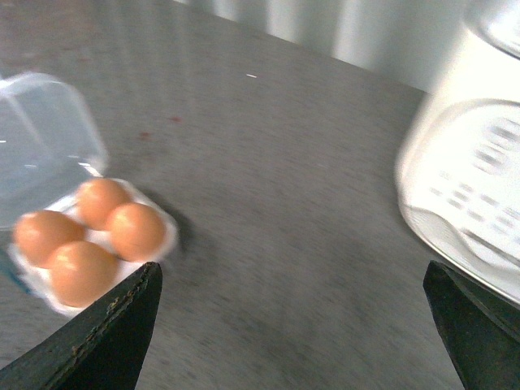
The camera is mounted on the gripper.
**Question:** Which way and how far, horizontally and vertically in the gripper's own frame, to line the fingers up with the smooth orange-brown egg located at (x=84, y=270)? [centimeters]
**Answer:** You'd move 12.5 cm left and 7.8 cm down.

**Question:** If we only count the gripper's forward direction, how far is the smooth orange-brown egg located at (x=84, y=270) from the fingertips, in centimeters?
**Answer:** Roughly 8.5 cm ahead of the tips.

